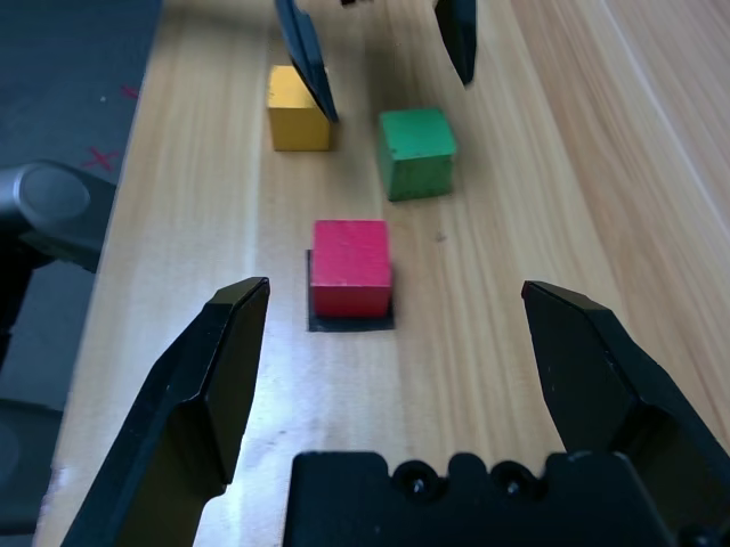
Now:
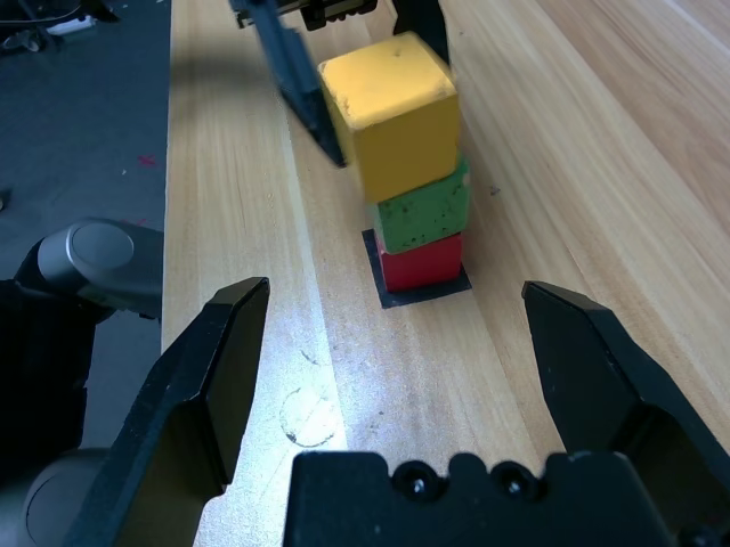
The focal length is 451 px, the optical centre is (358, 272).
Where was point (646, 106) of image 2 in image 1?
[596, 187]
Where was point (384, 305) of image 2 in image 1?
[310, 329]
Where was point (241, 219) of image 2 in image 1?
[193, 210]
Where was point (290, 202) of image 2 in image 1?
[245, 204]
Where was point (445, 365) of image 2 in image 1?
[352, 397]
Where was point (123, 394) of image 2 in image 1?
[58, 332]
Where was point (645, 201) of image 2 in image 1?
[570, 279]
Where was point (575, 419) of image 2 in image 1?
on the gripper
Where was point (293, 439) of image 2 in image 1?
hidden
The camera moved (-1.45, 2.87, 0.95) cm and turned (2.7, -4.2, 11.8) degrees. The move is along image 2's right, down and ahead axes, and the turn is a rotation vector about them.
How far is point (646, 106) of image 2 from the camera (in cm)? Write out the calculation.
Same point in image 1: (596, 187)
Lens distortion: small
Corrected for the turn = (596, 187) rotated by (-2.7, 4.2, -11.8) degrees = (616, 154)
Shift in y = 154 - 106 = 48 px
Pixels from centre = 154 - 272 = -118 px
Depth = (focal length · move down - pixels from centre · move ahead) / shift = (451 · 2.87 - (-118) · 0.95) / 48 = (1294.37 - (-112.1)) / 48 = 1406.47 / 48 = 29.3 cm
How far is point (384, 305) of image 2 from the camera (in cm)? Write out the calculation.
Same point in image 1: (310, 329)
Lens distortion: small
Corrected for the turn = (310, 329) rotated by (-2.7, 4.2, -11.8) degrees = (358, 356)
Shift in y = 356 - 305 = 51 px
Pixels from centre = 356 - 272 = 84 px
Depth = (focal length · move down - pixels from centre · move ahead) / shift = (451 · 2.87 - 84 · 0.95) / 51 = (1294.37 - 79.8) / 51 = 1214.57 / 51 = 23.8 cm
